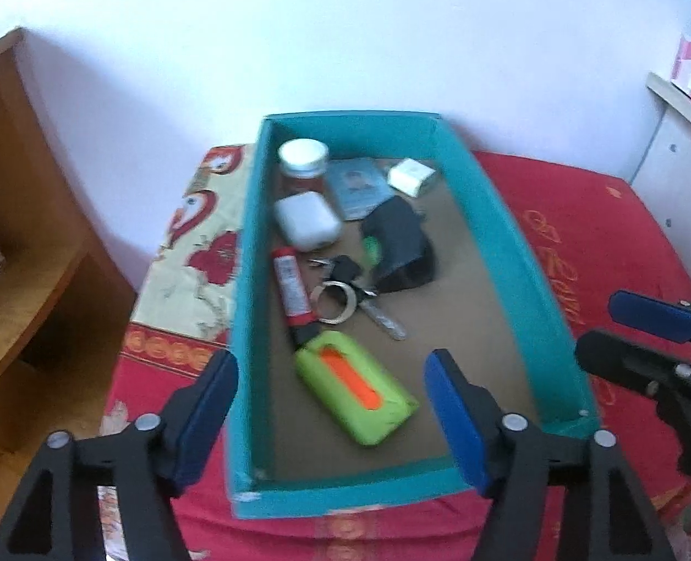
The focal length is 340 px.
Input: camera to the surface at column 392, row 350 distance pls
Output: 9.6 inches
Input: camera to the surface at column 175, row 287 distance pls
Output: 10.0 inches
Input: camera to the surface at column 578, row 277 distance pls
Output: 12.0 inches
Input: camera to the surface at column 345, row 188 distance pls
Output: 13.1 inches
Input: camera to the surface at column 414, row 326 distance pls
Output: 10.0 inches
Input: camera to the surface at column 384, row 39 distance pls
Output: 10.8 inches
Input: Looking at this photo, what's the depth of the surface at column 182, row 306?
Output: 9.7 inches
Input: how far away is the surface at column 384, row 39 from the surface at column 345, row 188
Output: 6.5 inches
